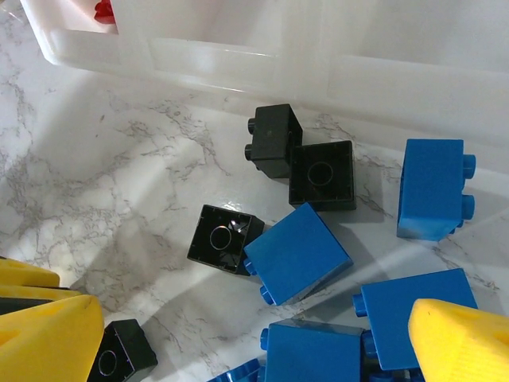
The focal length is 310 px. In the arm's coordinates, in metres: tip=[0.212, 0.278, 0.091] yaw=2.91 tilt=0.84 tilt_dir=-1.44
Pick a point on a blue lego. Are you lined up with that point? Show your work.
Blue lego: at (297, 253)
Going straight down, the gripper lands at: (313, 310)
Gap right in the picture ≈ 0.000 m
Gap up in the picture ≈ 0.025 m
Picture right, in the arm's axes = (cos(yaw), sin(yaw)) = (cos(2.91), sin(2.91)) = (-0.973, 0.230)
Picture up, in the arm's axes = (-sin(yaw), cos(yaw)) = (-0.230, -0.973)
Move = gap right · picture right + gap up · picture up = 0.000 · (-0.973, 0.230) + 0.025 · (-0.230, -0.973) = (-0.006, -0.024) m
Target = tip + move = (0.212, 0.278) + (-0.006, -0.024) = (0.206, 0.254) m
Length of the move = √((-0.006)² + (-0.024)²) = 0.025 m
Lined up (within 0.02 m)? 0.025 ≥ 0.02, so no
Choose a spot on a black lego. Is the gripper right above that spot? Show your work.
Black lego: at (222, 239)
Going straight down, the gripper lands at: (313, 310)
Gap right in the picture ≈ -0.042 m
Gap up in the picture ≈ 0.036 m
Picture right, in the arm's axes = (cos(yaw), sin(yaw)) = (cos(2.91), sin(2.91)) = (-0.973, 0.230)
Picture up, in the arm's axes = (-sin(yaw), cos(yaw)) = (-0.230, -0.973)
Move = gap right · picture right + gap up · picture up = -0.042 · (-0.973, 0.230) + 0.036 · (-0.230, -0.973) = (0.033, -0.045) m
Target = tip + move = (0.212, 0.278) + (0.033, -0.045) = (0.245, 0.233) m
Length of the move = √(0.033² + (-0.045)²) = 0.056 m
Lined up (within 0.02 m)? 0.056 ≥ 0.02, so no
